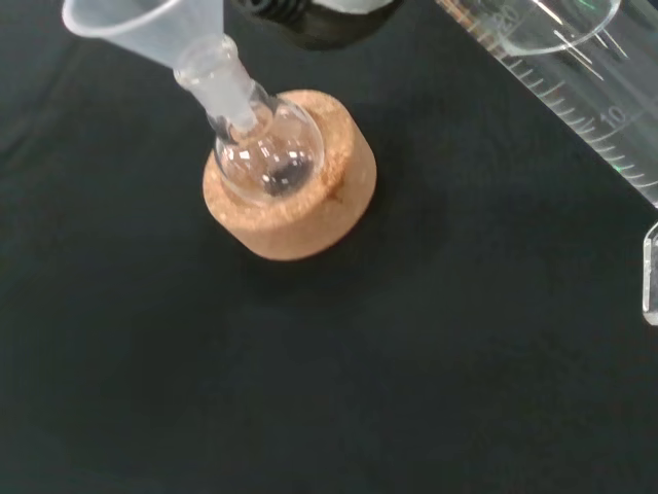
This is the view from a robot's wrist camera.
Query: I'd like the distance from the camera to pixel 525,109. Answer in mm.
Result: It's 284 mm away.
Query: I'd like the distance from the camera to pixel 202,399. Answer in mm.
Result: It's 282 mm away.
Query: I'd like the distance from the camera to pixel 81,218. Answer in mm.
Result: It's 375 mm away.
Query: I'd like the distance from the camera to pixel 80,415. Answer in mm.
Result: It's 306 mm away.
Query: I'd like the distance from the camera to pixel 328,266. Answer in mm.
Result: It's 288 mm away.
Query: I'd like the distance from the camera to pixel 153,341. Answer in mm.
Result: It's 309 mm away.
